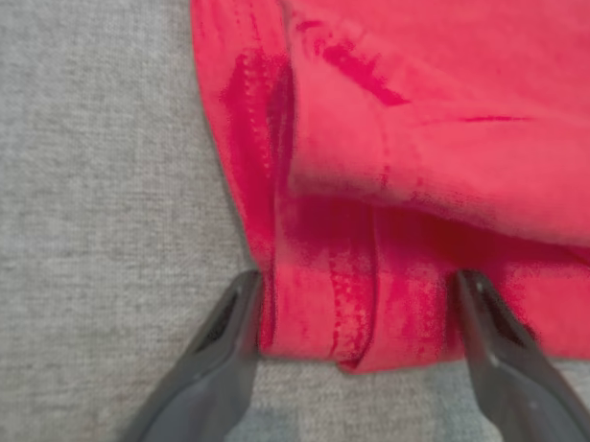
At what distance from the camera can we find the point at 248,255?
0.105 metres

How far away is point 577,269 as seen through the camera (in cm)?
10.7

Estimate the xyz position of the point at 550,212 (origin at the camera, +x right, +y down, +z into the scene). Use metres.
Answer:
(0.050, -0.002, 0.086)

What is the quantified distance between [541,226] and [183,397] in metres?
0.072

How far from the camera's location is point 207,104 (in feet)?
0.377

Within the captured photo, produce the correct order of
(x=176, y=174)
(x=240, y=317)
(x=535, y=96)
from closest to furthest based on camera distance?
1. (x=240, y=317)
2. (x=176, y=174)
3. (x=535, y=96)

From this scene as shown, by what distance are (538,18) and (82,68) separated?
0.137m

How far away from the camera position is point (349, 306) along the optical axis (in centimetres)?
9.7

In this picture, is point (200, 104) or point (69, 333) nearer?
point (69, 333)

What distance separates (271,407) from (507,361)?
0.047 metres

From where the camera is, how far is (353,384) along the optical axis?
0.319 feet

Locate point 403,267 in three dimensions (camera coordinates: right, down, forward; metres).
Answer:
(0.024, 0.010, 0.101)

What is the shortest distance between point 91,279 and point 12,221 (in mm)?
19

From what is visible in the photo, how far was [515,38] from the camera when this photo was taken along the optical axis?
14.4 cm

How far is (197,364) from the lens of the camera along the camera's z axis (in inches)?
3.12

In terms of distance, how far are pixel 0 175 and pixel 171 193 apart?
1.27 inches

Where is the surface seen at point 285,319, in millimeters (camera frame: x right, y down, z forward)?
(-2, 20, 95)

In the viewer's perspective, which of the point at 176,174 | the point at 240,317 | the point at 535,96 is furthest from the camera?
the point at 535,96

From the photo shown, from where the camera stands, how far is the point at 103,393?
3.55 inches

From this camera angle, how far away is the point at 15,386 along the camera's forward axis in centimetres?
8.9

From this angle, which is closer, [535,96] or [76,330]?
[76,330]

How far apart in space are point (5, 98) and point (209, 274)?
0.189 feet

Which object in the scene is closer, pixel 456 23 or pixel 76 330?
pixel 76 330
